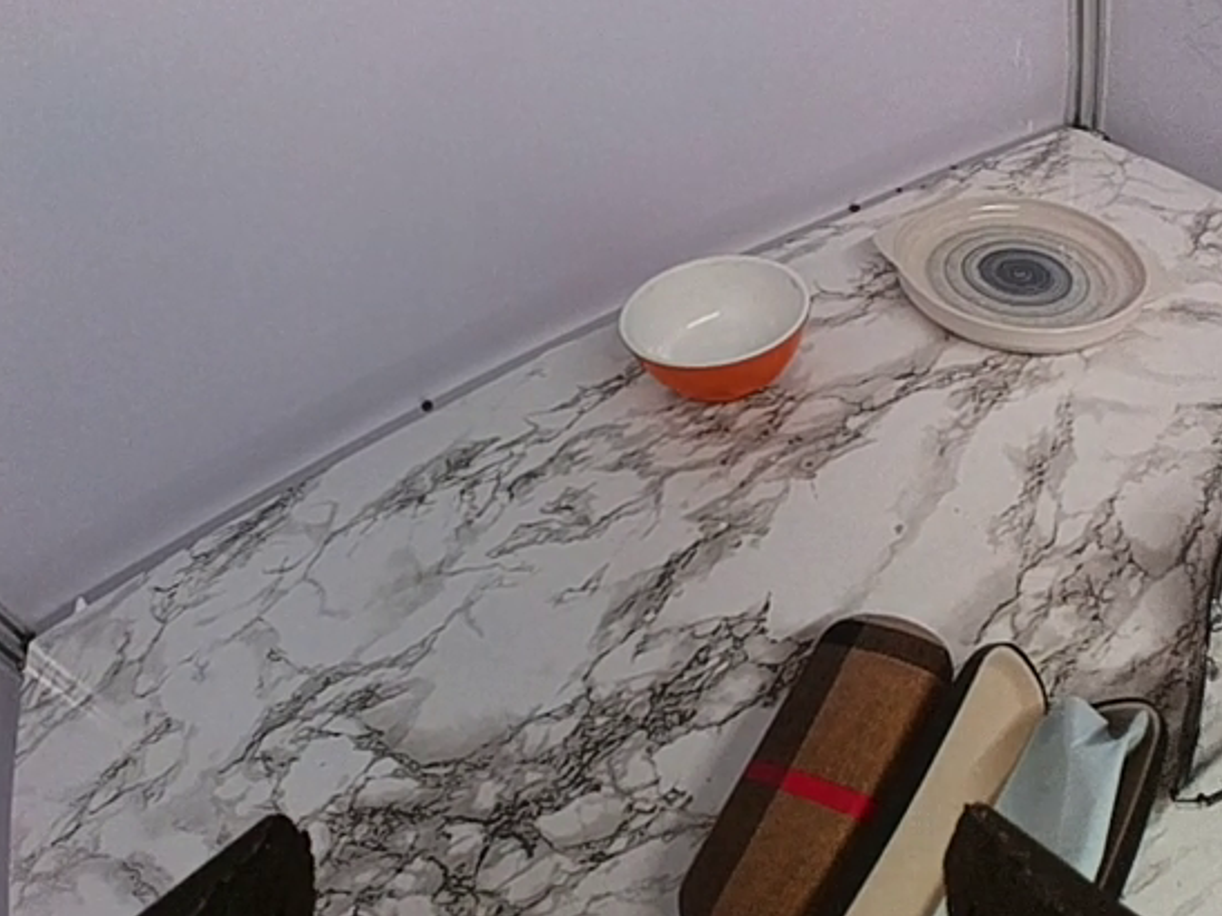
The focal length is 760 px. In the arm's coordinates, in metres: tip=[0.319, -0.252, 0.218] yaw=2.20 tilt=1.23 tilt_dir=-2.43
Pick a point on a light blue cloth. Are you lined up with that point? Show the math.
Light blue cloth: pixel (1060, 796)
Spot straight below the gripper: below the image
Offset right in the image ≈ 0.120 m
Offset up in the image ≈ 0.046 m
Image right, in the arm's axes = (cos(yaw), sin(yaw)) = (cos(2.20), sin(2.20)) = (-0.589, 0.808)
Image up, in the arm's axes = (-sin(yaw), cos(yaw)) = (-0.808, -0.589)
Move = offset right × image right + offset up × image up = 0.120 × (-0.589, 0.808) + 0.046 × (-0.808, -0.589) = (-0.108, 0.070) m
Target = tip + move = (0.319, -0.252) + (-0.108, 0.070) = (0.211, -0.182) m
Length of the move = √((-0.108)² + 0.070²) = 0.129 m
Lined up (within 0.02 m)? 0.129 ≥ 0.02, so no
